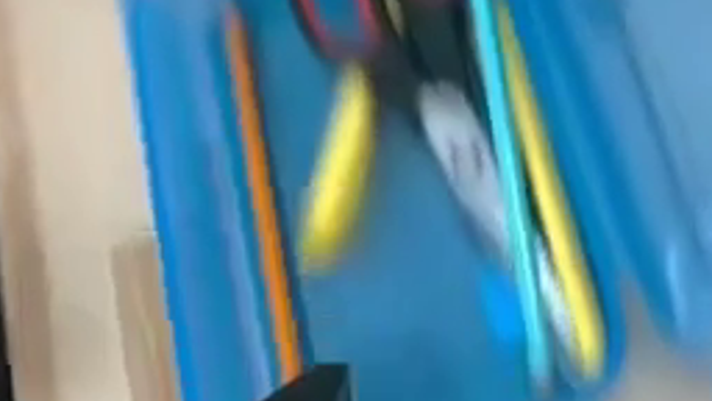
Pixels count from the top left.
Depth reading at pixel <70, 193>, in millimeters? 386 millimeters
Could you tell me how far apart pixel <70, 193> and pixel <296, 327> really are, in millimeters? 125 millimeters
Compute the norm of the vector from pixel <641, 34> to pixel <413, 343>. I need it in millimeters. 128 millimeters
